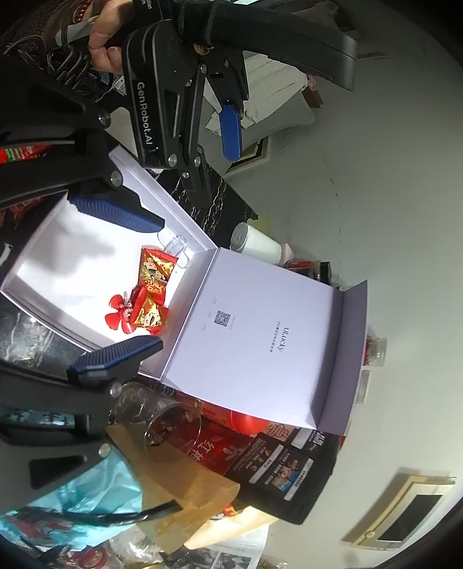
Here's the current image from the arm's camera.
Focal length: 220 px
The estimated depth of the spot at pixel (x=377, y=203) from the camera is 49.9 centimetres.
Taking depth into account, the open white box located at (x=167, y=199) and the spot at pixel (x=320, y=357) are 31.8 centimetres apart.
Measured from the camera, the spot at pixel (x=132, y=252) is 30.1 centimetres away.
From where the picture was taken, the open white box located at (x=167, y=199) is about 29.4 centimetres away.
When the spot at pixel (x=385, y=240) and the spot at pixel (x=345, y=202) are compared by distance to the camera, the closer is the spot at pixel (x=385, y=240).
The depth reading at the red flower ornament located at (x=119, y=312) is 27.7 centimetres.
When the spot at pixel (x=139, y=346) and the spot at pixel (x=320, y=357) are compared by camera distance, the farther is the spot at pixel (x=320, y=357).
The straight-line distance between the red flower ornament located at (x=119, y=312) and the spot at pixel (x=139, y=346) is 20.2 centimetres.
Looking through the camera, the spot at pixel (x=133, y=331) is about 29.1 centimetres away.
